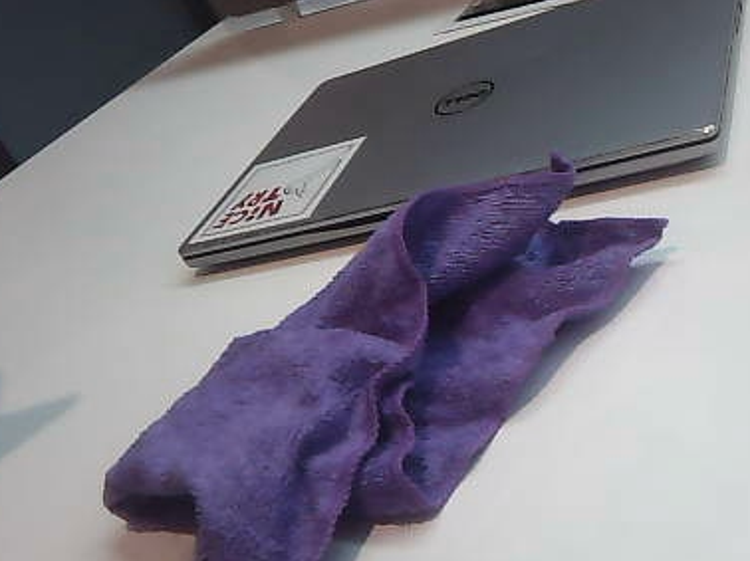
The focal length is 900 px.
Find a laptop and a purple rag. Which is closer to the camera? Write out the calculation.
Laptop: at (612, 82), depth ≈ 49.0 cm
Purple rag: at (356, 409), depth ≈ 32.1 cm
Comparison: 32.1 < 49.0
Closer to the camera: purple rag
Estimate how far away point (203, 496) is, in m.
0.294
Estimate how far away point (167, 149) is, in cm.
80.7
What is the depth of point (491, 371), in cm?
33.2
